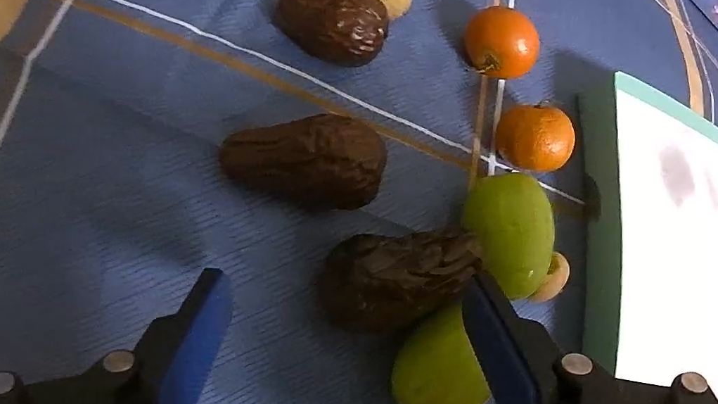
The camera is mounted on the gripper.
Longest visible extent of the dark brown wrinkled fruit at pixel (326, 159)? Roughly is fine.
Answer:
6cm
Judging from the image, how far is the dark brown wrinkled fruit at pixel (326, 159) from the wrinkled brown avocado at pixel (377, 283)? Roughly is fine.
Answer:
4cm
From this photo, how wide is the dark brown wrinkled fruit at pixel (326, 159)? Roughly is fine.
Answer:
3cm
